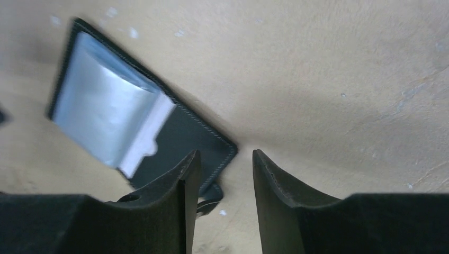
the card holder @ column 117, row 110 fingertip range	97 millimetres
